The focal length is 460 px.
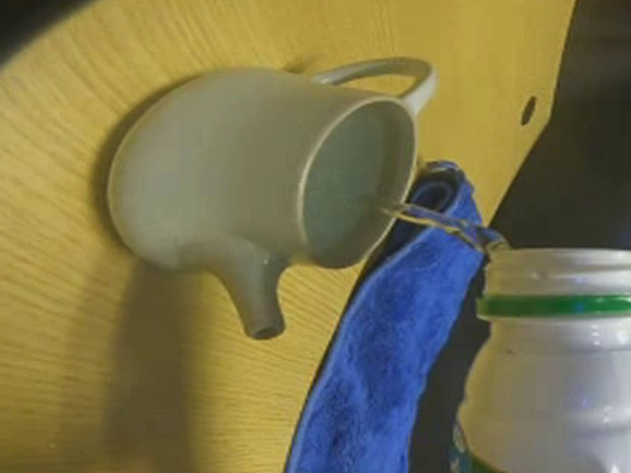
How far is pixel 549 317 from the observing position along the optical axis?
0.082 meters

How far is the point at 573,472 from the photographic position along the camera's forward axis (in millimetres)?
67

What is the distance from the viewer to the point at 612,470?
0.062 m

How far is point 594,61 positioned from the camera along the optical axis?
0.590 m

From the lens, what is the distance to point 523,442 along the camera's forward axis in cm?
7.6

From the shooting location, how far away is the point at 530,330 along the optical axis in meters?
0.085

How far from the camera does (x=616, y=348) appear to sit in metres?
0.076

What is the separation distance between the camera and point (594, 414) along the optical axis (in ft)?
0.229

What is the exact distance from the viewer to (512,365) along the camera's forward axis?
3.37 inches

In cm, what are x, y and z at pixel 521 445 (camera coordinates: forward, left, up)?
(7.6, -4.1, -4.9)
